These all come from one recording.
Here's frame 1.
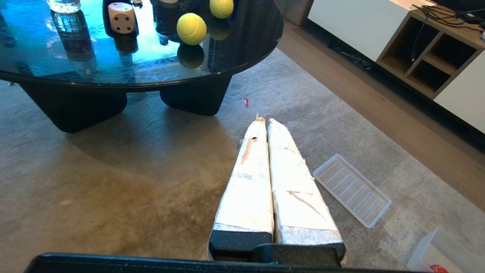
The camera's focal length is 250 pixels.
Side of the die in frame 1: left.
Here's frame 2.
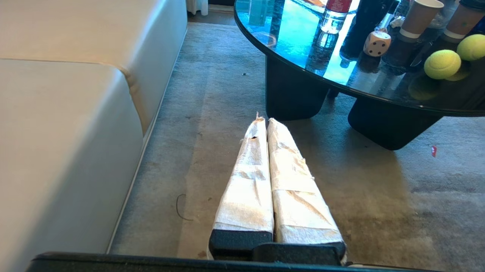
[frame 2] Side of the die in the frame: right.
